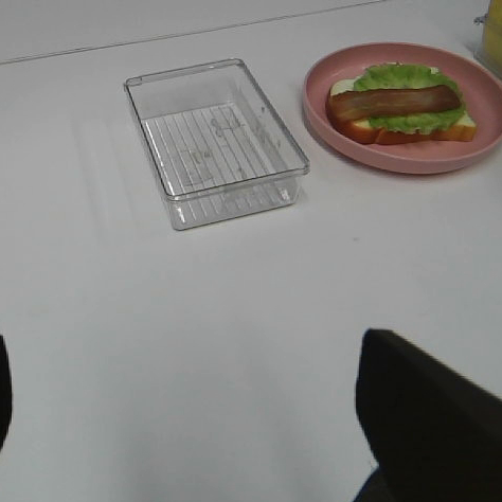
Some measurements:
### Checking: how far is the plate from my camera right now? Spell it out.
five hundred sixty millimetres

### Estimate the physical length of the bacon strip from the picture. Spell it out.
one hundred twenty-seven millimetres

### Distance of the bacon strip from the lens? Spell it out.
five hundred forty-six millimetres

